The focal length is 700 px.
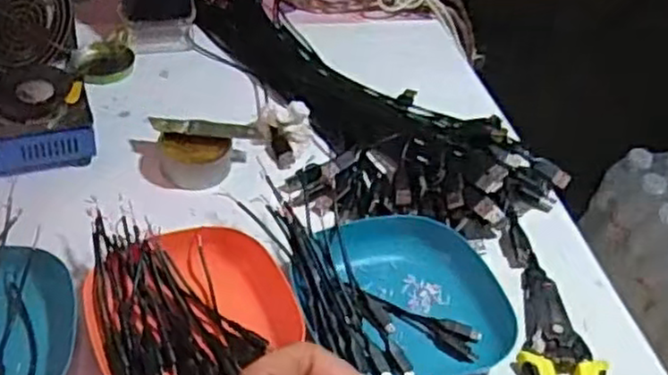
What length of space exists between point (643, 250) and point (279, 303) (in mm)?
749

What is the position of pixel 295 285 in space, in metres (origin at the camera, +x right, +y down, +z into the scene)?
(-0.029, 0.069, 0.498)

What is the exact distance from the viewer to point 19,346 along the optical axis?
1.450 feet

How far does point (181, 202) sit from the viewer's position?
1.871 feet

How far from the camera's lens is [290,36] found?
0.783m

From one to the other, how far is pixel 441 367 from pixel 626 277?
0.712 metres

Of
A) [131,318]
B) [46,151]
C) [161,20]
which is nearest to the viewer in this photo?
[131,318]

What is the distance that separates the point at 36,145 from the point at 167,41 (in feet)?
0.749

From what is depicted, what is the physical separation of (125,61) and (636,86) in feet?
2.553

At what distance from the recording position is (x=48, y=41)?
672 mm

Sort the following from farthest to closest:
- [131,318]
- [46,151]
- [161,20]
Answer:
1. [161,20]
2. [46,151]
3. [131,318]

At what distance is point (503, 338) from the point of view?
0.492 meters

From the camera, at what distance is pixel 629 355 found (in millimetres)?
525

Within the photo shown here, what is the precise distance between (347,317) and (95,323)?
173mm

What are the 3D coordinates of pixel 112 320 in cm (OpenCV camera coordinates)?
(-15.0, 9.1, 45.5)

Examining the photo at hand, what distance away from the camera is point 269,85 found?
725 mm

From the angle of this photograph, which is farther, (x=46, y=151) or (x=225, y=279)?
(x=46, y=151)

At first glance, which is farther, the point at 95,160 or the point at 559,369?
the point at 95,160

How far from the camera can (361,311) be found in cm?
50.4

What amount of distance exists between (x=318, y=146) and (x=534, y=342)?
0.236 meters

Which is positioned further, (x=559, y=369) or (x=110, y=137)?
(x=110, y=137)

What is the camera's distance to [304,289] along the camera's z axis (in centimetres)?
50.1

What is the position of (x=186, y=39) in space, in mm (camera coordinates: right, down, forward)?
(-161, -160, 751)
